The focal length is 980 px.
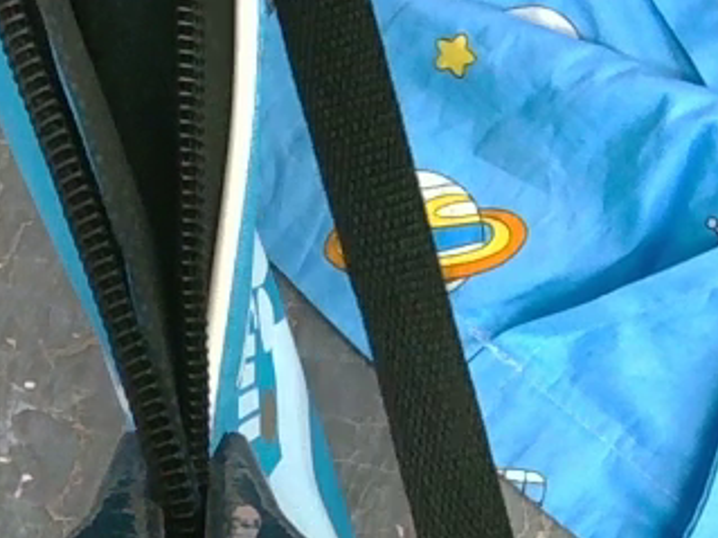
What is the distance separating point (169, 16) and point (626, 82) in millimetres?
183

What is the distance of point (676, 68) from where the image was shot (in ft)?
1.003

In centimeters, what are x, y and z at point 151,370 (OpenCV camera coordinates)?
(-2.4, 1.2, 11.2)

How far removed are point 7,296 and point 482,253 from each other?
155 mm

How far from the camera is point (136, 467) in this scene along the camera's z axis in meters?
0.119

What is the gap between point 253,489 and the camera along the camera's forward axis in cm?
11.4

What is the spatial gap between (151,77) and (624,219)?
19.7 cm

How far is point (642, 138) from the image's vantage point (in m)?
0.281

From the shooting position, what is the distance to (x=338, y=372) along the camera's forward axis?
1.016ft

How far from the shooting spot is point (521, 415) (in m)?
0.303

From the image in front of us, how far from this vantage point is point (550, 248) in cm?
29.7

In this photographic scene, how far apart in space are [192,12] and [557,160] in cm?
18.8

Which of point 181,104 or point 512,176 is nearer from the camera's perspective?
point 181,104

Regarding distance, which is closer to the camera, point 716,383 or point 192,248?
point 192,248

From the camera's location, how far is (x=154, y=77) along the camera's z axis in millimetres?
122

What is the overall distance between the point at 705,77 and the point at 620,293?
0.228 ft

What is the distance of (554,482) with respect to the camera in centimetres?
30.3

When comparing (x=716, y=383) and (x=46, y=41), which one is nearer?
(x=46, y=41)

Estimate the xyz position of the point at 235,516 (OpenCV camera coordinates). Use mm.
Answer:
(-13, 27, 103)

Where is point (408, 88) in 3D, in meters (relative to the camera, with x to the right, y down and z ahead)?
(0.013, -0.054, 0.302)

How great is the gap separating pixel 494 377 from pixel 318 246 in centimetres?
6.6
